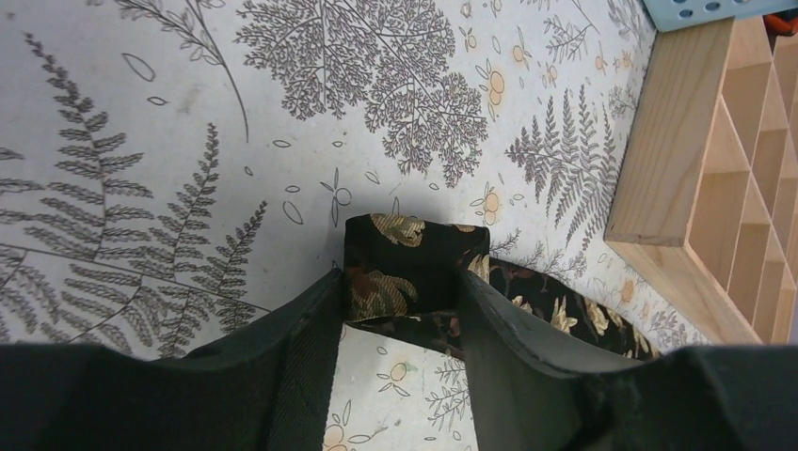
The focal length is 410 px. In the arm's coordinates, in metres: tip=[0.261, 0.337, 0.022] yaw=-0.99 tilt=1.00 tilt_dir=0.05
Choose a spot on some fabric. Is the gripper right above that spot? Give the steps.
Fabric: at (406, 253)
Going straight down, the gripper lands at: (400, 280)
Offset right in the picture ≈ -0.003 m
Offset up in the picture ≈ 0.010 m
Picture right, in the arm's axes = (cos(yaw), sin(yaw)) = (cos(-0.99), sin(-0.99)) = (0.549, -0.836)
Picture up, in the arm's axes = (-sin(yaw), cos(yaw)) = (0.836, 0.549)
Move = offset right · picture right + offset up · picture up = -0.003 · (0.549, -0.836) + 0.010 · (0.836, 0.549) = (0.007, 0.008) m
New position = tip + move = (0.261, 0.337) + (0.007, 0.008) = (0.268, 0.345) m
Distance to move = √(0.007² + 0.008²) = 0.011 m
Lined up (within 0.02 m)? 0.011 < 0.02, so yes
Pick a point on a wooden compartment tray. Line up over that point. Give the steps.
Wooden compartment tray: at (702, 227)
Going straight down, the gripper lands at: (400, 280)
Offset right in the picture ≈ 0.321 m
Offset up in the picture ≈ 0.007 m
Picture right, in the arm's axes = (cos(yaw), sin(yaw)) = (cos(-0.99), sin(-0.99)) = (0.549, -0.836)
Picture up, in the arm's axes = (-sin(yaw), cos(yaw)) = (0.836, 0.549)
Move = offset right · picture right + offset up · picture up = 0.321 · (0.549, -0.836) + 0.007 · (0.836, 0.549) = (0.182, -0.265) m
New position = tip + move = (0.261, 0.337) + (0.182, -0.265) = (0.443, 0.072) m
Distance to move = √(0.182² + (-0.265)²) = 0.321 m
Lined up to begin with (within 0.02 m)? 0.321 ≥ 0.02, so no
